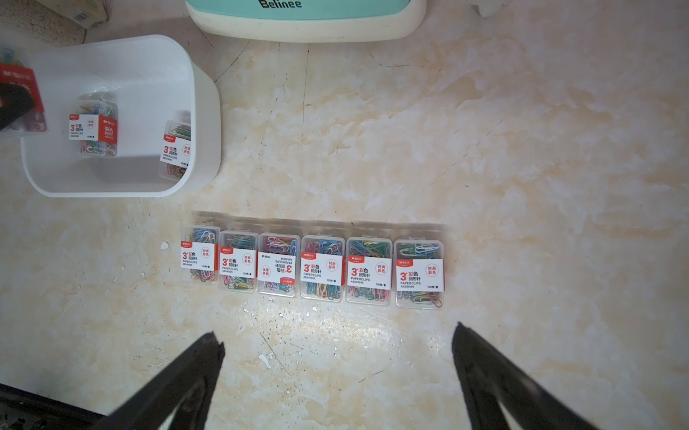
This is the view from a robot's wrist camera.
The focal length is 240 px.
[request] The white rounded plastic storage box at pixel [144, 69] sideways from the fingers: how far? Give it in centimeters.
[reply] Close to 25.1 centimeters to the left.
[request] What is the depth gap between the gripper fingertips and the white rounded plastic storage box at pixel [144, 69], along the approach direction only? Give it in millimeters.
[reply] 288 millimeters along the approach axis.
